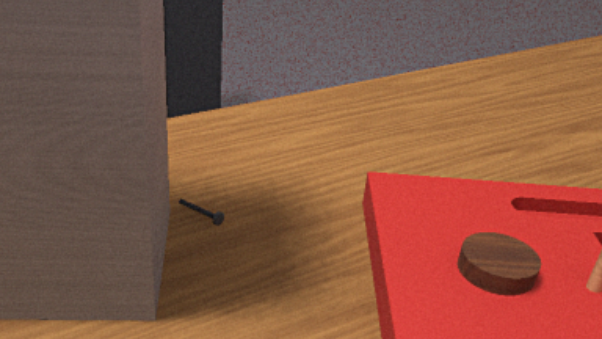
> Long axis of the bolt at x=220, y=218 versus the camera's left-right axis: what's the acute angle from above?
32 deg
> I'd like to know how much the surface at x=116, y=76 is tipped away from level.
90 deg
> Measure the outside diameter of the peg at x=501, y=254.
3.1 cm
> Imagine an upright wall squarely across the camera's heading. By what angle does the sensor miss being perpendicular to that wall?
61 deg
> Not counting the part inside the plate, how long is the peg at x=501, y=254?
0.9 cm
